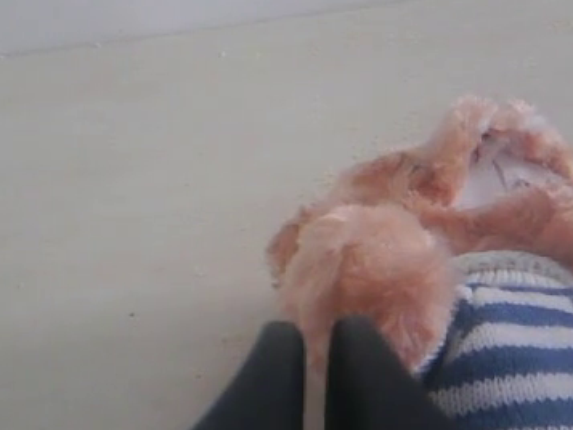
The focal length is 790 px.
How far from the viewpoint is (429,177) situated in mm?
296

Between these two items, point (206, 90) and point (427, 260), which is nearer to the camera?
point (427, 260)

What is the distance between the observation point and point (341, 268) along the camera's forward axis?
0.192m

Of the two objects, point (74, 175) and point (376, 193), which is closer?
point (376, 193)

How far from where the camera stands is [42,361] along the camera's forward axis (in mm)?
375

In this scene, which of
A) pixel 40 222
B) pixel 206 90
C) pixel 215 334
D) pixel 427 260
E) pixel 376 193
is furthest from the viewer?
pixel 206 90

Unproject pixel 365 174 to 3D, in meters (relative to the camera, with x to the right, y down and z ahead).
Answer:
(0.032, -0.016, 0.316)

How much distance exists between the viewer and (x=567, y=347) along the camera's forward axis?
0.225 m

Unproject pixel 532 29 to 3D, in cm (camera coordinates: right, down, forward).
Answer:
(19.3, -14.5, 61.2)

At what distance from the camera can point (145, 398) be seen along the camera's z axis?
1.147 ft

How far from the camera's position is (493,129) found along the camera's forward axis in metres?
0.299

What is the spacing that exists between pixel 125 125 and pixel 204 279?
185mm

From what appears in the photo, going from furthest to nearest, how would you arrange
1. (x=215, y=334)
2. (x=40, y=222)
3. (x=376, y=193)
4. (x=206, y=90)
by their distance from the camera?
(x=206, y=90), (x=40, y=222), (x=215, y=334), (x=376, y=193)

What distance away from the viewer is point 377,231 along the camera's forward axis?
198mm

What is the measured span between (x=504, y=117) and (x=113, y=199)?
261 mm

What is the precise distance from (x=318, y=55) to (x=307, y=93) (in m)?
0.063

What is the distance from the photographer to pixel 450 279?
0.664 ft

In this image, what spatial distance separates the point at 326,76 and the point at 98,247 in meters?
0.230

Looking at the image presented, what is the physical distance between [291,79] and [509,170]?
0.985 feet

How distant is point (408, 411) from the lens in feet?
0.306

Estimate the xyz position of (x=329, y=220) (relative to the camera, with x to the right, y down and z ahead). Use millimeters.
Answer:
(11, 1, 204)

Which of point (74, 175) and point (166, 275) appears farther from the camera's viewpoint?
point (74, 175)

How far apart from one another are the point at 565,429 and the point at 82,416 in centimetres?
21.8
